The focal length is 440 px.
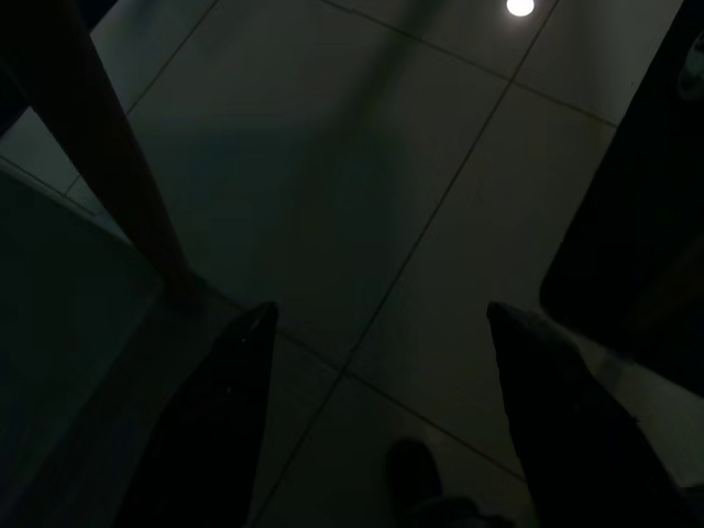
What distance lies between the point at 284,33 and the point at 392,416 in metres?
0.73

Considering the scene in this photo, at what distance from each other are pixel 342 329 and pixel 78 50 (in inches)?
20.60

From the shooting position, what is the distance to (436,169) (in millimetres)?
756

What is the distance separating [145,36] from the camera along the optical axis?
0.87 meters

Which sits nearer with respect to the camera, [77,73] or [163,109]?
[77,73]

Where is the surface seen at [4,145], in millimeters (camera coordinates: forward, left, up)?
(839, 673, 228)

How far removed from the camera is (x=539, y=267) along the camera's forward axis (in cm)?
69.8

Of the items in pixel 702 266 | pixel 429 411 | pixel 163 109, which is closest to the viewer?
pixel 702 266

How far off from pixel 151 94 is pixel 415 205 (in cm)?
55.5

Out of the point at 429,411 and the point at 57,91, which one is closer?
the point at 57,91

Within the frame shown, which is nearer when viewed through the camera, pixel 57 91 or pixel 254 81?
pixel 57 91

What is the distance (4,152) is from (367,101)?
705 mm

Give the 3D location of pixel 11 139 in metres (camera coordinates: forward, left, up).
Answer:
(0.841, 0.662, 0.241)

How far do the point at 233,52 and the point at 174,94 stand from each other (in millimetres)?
141

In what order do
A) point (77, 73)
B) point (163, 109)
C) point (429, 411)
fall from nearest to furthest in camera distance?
1. point (77, 73)
2. point (429, 411)
3. point (163, 109)

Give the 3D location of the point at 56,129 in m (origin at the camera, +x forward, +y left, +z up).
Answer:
(0.279, 0.191, 0.087)

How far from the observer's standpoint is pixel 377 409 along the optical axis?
66.2 centimetres

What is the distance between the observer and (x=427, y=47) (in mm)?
822

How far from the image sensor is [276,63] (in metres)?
0.84

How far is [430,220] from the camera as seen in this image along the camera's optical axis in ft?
2.40

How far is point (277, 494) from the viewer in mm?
648

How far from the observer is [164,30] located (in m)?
0.87

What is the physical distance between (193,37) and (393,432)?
820mm
